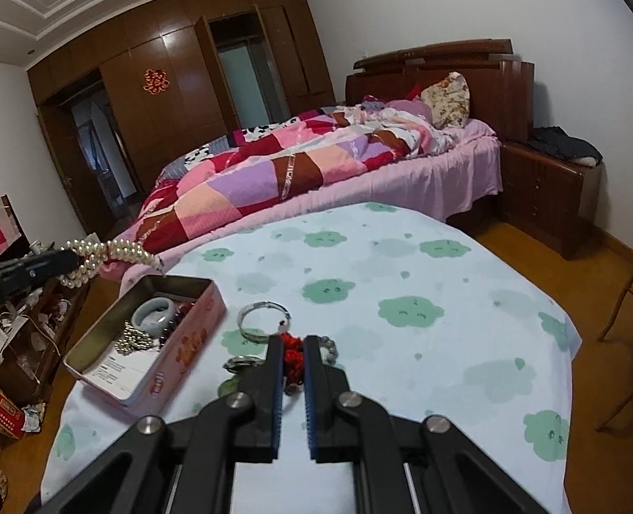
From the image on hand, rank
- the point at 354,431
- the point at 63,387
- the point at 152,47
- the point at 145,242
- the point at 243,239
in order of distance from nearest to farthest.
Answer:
the point at 354,431 → the point at 243,239 → the point at 145,242 → the point at 63,387 → the point at 152,47

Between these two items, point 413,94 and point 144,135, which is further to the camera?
point 144,135

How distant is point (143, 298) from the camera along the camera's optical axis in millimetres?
390

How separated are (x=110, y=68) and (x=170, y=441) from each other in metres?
3.717

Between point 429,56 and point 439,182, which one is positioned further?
point 429,56

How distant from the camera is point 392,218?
0.454m

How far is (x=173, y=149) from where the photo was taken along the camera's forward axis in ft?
9.435

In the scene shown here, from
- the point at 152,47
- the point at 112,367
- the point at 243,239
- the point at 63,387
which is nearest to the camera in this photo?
the point at 112,367

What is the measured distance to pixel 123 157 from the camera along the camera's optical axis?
385.6 centimetres

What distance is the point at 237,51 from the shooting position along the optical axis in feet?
10.465

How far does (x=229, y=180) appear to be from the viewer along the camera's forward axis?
3.362 feet

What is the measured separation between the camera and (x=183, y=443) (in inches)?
2.30

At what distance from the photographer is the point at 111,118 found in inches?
129.24

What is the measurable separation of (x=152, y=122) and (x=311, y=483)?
138.27 inches

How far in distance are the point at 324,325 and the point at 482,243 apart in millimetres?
1339

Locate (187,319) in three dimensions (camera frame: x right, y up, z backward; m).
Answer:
(-0.144, -0.070, -0.294)

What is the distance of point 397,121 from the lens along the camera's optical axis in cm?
133.5

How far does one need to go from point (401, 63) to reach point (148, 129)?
2700 millimetres

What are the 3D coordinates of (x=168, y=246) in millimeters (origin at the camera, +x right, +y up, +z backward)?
(-518, 42, -918)

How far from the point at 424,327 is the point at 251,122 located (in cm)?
413.3

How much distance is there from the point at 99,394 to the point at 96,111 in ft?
15.596

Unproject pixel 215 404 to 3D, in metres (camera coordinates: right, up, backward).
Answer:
(-0.028, -0.042, -0.071)

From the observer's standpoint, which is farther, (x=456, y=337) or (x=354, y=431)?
(x=456, y=337)
